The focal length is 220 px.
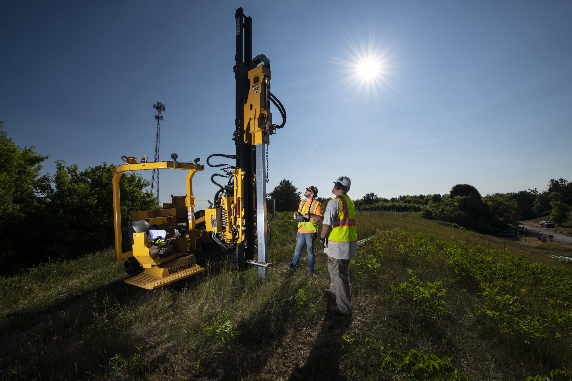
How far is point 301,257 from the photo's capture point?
7.41 meters

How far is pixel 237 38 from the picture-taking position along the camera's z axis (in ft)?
20.5

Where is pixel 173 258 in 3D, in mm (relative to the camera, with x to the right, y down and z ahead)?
(-2776, 1664, 5527)

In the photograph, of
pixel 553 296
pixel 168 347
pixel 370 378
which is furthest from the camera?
pixel 553 296

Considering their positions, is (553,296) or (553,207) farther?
(553,207)

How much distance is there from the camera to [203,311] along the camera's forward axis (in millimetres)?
3943

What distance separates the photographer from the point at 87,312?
422 cm

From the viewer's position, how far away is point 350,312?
3.82 meters

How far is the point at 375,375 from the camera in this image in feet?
8.71

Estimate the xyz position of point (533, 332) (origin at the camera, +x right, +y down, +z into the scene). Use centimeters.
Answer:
(339, 195, 308)

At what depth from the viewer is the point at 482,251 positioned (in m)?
8.52

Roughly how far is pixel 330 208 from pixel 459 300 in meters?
3.48

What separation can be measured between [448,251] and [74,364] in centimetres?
869

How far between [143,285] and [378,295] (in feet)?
15.7

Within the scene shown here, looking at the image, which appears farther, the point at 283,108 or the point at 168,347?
the point at 283,108

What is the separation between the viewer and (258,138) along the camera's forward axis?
546 cm

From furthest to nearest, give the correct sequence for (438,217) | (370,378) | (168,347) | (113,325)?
(438,217) → (113,325) → (168,347) → (370,378)

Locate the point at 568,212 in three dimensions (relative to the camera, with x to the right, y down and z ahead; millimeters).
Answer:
(66366, 5147, 52875)

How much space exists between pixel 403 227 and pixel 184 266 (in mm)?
14777

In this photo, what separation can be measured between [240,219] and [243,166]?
4.74ft

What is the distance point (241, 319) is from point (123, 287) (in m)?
3.62

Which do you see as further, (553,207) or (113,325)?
(553,207)

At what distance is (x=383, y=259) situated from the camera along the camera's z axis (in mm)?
6750
